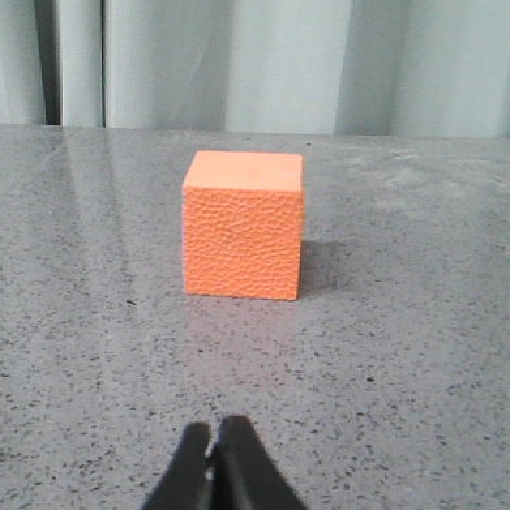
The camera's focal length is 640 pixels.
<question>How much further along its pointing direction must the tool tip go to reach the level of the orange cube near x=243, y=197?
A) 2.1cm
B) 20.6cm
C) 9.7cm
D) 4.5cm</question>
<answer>B</answer>
